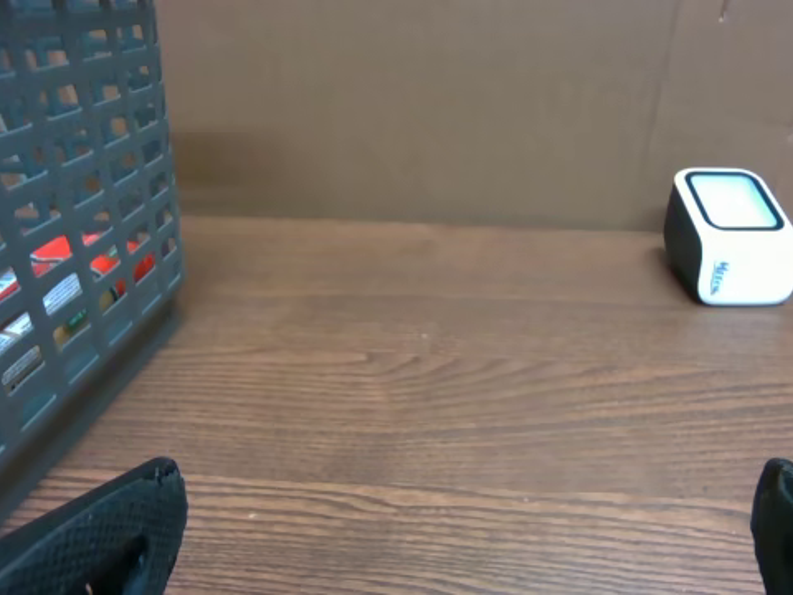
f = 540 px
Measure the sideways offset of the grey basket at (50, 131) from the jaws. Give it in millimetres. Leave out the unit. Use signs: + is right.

-199

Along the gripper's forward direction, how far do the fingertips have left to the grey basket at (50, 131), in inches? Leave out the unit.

8

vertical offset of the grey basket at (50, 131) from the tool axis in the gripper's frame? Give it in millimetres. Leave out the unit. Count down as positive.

-32

